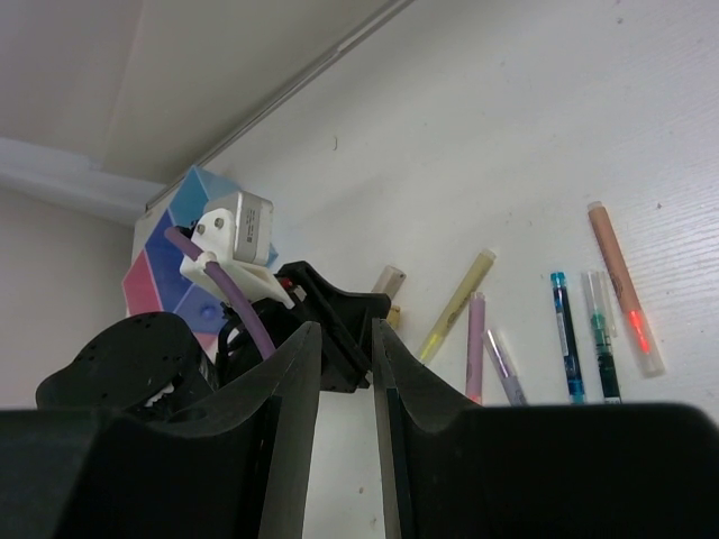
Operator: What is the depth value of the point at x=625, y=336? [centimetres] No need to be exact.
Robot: 28
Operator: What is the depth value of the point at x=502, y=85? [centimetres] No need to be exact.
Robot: 39
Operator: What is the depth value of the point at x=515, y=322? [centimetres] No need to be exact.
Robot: 33
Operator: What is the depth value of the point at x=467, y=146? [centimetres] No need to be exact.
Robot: 40
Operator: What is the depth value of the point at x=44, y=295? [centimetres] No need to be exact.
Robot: 78
